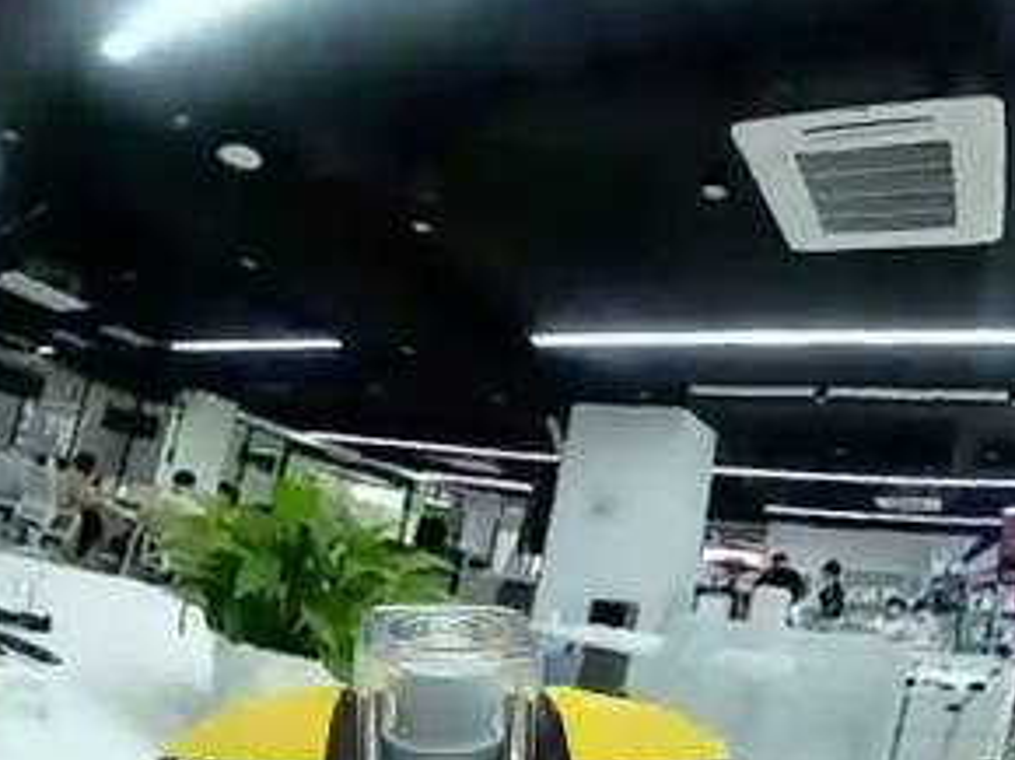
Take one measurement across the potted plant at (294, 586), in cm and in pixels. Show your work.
Actual span ≈ 26.2 cm
Edge pixels: (209, 615), (415, 546)
Apparent span = √((415 − 209)² + (615 − 546)²) = 217 px
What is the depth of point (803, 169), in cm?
230.7
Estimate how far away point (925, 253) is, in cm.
270.3
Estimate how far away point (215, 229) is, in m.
4.29
